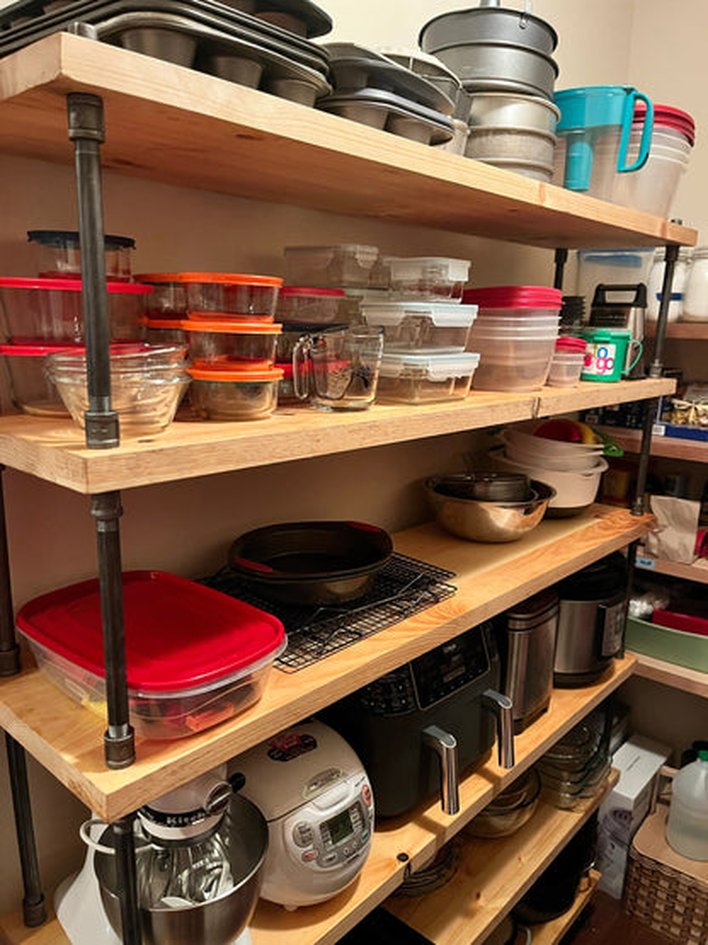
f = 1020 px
- Farther one, the black nonstick pan at (312,561) or the vertical black pipe at (94,266)? Tell me briefly.
- My answer is the black nonstick pan.
- Checking: how far is the vertical black pipe at (94,266) from the rice cooker at (308,811)? Tell me briefly.
- I'd say 2.4 feet.
- I need the actual distance from the black nonstick pan at (312,561) to the clear plastic food container at (164,649), not the on-screen one. Tell me briefly.
- My estimate is 1.3 feet.
- How long is the vertical black pipe at (94,266) at its longest point? Tell me briefly.
- I'd guess 1.1 feet.
